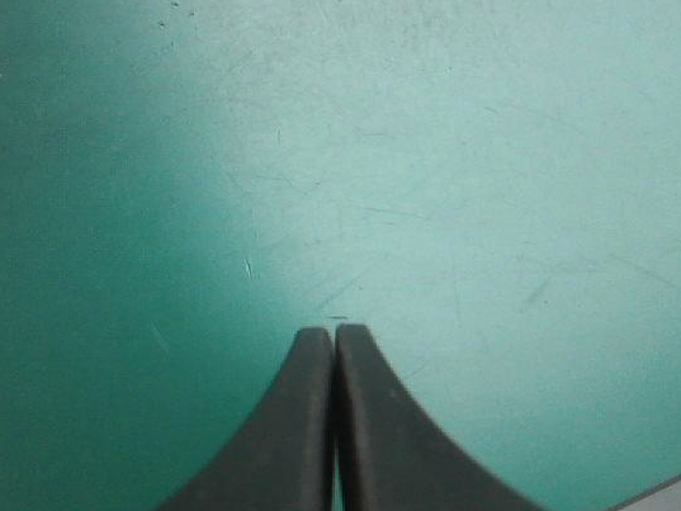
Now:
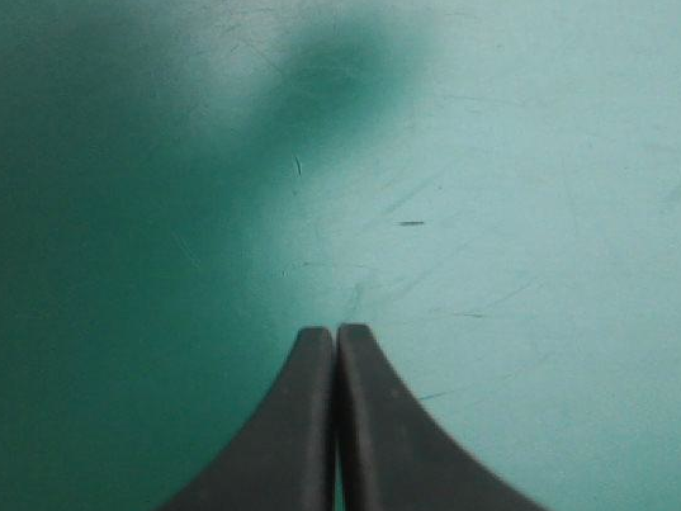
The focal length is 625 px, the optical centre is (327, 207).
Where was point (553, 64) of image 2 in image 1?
[452, 183]
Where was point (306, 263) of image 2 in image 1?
[255, 350]
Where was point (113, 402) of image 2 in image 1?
[106, 464]
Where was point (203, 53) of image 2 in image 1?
[168, 161]
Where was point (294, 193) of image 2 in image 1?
[246, 291]
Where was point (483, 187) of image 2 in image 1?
[394, 288]
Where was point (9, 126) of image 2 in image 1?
[0, 225]
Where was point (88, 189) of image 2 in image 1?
[74, 285]
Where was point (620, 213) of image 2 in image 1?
[492, 312]
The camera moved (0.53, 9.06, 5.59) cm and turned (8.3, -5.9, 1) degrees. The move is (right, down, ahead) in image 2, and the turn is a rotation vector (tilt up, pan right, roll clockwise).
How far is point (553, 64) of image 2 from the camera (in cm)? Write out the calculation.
Same point in image 1: (452, 183)
Lens distortion: small
With the camera's turn undone = (452, 183) rotated by (-8.3, 5.9, -1) degrees = (522, 272)
Disparity in y = 272 − 64 = 208 px
Pixels from centre = 272 − 207 = 65 px
Depth = (focal length × move down − pixels from centre × move ahead) / disparity = (625 × 9.06 − 65 × 5.59) / 208 = (5662.5 − 363.35) / 208 = 5299.15 / 208 = 25.5 cm
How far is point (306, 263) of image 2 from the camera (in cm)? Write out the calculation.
Same point in image 1: (255, 350)
Lens distortion: small
With the camera's turn undone = (255, 350) rotated by (-8.3, 5.9, -1) degrees = (321, 449)
Disparity in y = 449 − 263 = 186 px
Pixels from centre = 449 − 207 = 242 px
Depth = (focal length × move down − pixels from centre × move ahead) / disparity = (625 × 9.06 − 242 × 5.59) / 186 = (5662.5 − 1352.78) / 186 = 4309.72 / 186 = 23.2 cm
